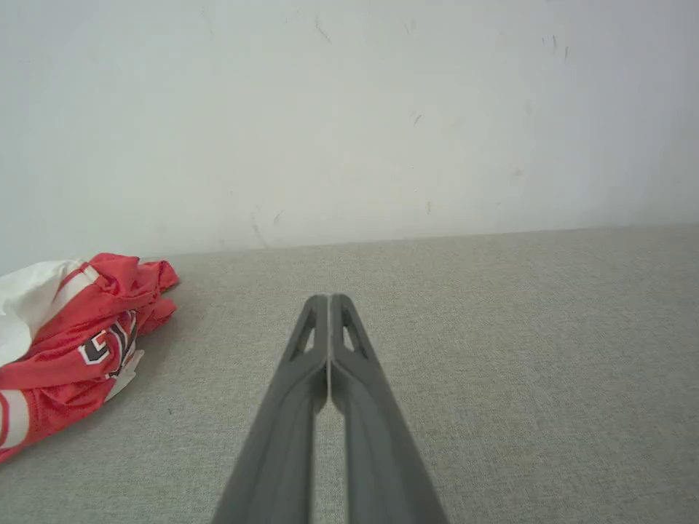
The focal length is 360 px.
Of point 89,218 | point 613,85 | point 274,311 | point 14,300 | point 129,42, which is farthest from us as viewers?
point 89,218

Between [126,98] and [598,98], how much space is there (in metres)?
0.599

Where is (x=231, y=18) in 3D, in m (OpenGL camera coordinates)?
(-0.129, 0.267, -0.374)

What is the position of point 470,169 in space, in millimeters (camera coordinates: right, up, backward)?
(173, 132, -508)

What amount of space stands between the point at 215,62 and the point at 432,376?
1.334 ft

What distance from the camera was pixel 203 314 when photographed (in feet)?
1.088

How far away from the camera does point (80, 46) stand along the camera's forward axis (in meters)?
0.377

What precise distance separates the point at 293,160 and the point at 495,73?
0.909 ft

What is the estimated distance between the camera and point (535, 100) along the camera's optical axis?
45.1 cm

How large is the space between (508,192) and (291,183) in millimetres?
323

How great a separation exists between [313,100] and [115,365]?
0.354 m

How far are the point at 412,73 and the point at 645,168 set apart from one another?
1.285 feet

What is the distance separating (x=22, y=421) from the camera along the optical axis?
0.212 m

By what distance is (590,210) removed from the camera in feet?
1.849

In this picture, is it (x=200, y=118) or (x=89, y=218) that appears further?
(x=89, y=218)

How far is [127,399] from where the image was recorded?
0.260 metres

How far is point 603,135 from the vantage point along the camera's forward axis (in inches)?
19.18

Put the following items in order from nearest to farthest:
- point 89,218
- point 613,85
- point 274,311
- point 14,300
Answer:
point 14,300 → point 274,311 → point 613,85 → point 89,218

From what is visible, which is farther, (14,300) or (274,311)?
(274,311)

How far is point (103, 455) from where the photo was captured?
22.5cm

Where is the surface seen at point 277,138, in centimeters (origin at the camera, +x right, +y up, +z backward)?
(-9.4, 16.2, -46.2)

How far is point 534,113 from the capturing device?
0.462m

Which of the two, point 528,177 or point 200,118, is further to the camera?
point 528,177
